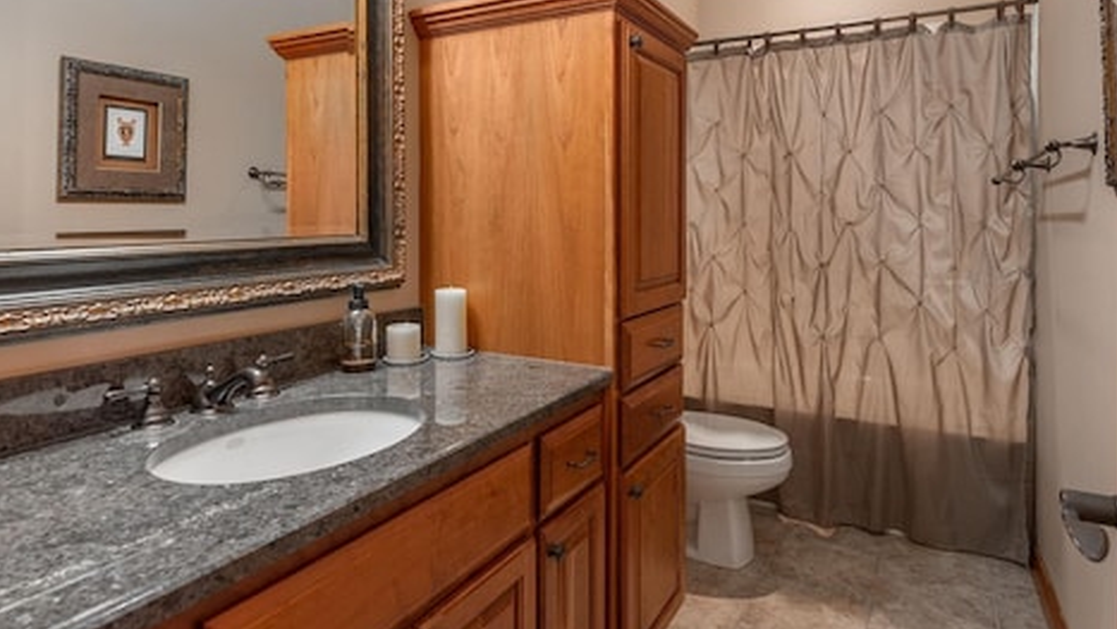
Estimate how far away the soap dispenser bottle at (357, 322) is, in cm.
133.2
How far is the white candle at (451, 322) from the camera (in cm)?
148.0
